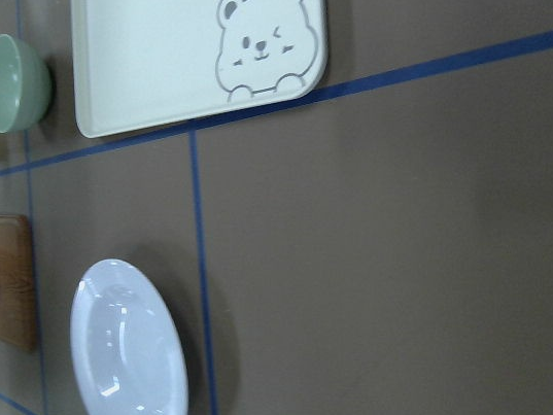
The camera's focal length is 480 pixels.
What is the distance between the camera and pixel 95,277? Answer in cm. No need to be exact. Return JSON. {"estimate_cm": 51}
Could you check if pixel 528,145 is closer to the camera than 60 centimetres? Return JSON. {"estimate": true}
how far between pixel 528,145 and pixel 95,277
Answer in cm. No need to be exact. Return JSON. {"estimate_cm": 43}
